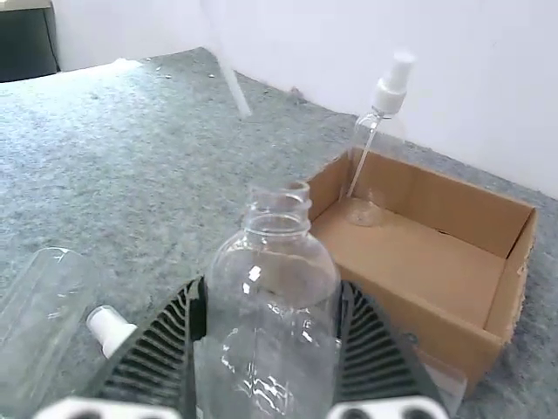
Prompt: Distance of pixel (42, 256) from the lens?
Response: The camera is 28.8 cm from pixel (42, 256).

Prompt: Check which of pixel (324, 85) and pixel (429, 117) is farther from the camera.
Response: Pixel (324, 85) is deeper.

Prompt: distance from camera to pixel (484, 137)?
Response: 44.7 cm or so.

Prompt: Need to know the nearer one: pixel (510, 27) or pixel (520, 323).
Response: Looks like pixel (520, 323).

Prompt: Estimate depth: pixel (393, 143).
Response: Roughly 30.7 cm.

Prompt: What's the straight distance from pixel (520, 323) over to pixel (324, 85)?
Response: Looks like 40.3 cm.

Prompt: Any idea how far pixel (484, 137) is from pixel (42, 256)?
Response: I'd say 44.8 cm.

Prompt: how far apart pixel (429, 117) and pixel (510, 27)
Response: I get 12.3 cm.

